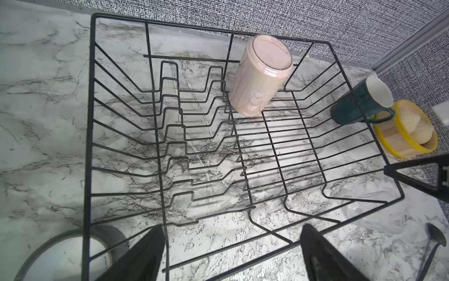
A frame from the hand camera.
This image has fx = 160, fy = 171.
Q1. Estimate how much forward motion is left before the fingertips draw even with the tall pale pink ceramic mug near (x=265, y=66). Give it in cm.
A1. 18 centimetres

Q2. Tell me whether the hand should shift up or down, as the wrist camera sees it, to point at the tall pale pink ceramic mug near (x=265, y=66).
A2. Up

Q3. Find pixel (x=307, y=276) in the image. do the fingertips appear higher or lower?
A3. Higher

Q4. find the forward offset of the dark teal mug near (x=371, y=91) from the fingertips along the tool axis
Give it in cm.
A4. 30 centimetres

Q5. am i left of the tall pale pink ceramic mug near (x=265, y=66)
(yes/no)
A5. Yes

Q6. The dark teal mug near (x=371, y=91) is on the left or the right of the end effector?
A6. Right

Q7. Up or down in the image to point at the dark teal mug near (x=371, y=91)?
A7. Up

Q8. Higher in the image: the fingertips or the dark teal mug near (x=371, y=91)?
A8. The dark teal mug near (x=371, y=91)

